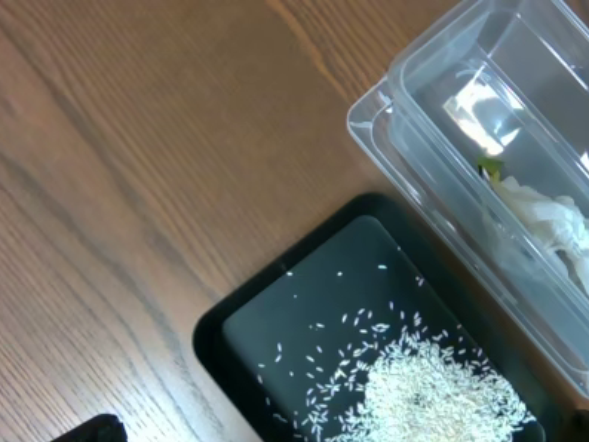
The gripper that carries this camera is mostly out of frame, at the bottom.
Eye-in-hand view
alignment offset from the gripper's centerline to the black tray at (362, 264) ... Right by 0.019 m / down by 0.102 m.
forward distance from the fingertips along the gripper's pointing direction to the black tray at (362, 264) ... 0.290 m.
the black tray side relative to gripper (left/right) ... Right.
